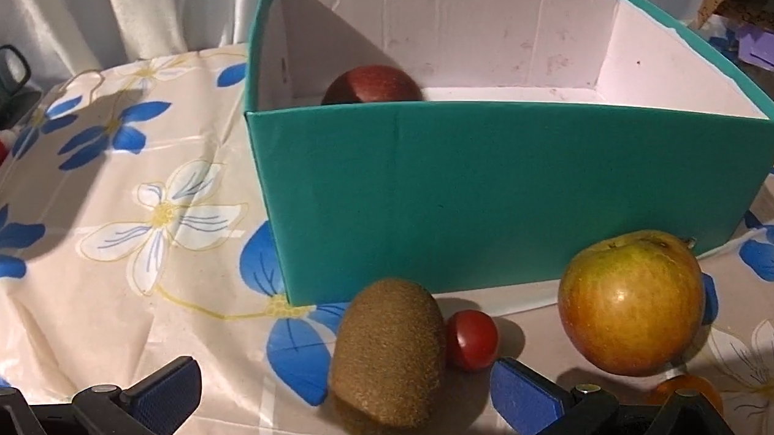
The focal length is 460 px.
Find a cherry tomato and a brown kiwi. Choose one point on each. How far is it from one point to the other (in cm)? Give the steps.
Cherry tomato: at (470, 333), depth ≈ 18.7 cm
Brown kiwi: at (389, 361), depth ≈ 16.5 cm
Gap in the image plane ≈ 3.7 cm
Depth gap = 18.7 - 16.5 = 2.2 cm
Total distance = √(gap in the image plane² + depth gap²) = √(3.7² + 2.2²) = 4.3 cm
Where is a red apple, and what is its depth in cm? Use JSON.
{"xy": [630, 294], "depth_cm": 15.2}
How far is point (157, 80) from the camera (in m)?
0.404
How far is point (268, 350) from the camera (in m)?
0.209
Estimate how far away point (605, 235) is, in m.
0.199
